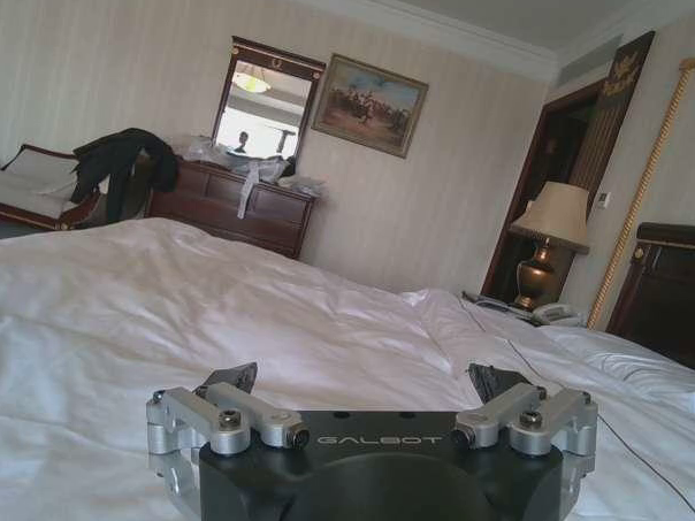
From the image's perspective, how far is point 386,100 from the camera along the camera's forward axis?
3.66 meters

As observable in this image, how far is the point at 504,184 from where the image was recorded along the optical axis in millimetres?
3788

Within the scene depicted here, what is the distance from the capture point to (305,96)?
3606 mm

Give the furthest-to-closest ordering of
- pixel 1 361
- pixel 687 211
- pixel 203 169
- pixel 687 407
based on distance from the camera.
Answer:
pixel 203 169, pixel 687 211, pixel 687 407, pixel 1 361

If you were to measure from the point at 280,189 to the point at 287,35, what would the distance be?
1317 mm

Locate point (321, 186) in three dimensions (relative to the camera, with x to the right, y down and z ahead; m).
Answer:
(-0.192, -0.544, 3.338)

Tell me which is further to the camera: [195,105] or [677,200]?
[195,105]

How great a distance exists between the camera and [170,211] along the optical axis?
3260 mm

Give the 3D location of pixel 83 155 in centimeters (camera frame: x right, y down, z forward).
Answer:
(-177.7, -70.6, 299.5)

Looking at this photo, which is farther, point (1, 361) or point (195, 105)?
point (195, 105)

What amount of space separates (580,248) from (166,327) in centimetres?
232.4

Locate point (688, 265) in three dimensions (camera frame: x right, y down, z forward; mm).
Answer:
(1341, 18, 1766)

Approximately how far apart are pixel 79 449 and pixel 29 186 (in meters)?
3.46

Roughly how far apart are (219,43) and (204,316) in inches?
131.90

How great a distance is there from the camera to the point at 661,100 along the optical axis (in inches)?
89.87

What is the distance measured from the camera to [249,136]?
3.63 m

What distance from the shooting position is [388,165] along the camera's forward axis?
147.29 inches

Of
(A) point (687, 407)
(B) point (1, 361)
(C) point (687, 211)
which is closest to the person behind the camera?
(B) point (1, 361)

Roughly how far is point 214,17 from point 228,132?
0.90 metres

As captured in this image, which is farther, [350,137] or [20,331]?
[350,137]

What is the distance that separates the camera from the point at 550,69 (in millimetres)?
3670

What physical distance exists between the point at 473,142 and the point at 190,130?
231.7 cm

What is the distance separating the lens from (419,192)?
3781mm
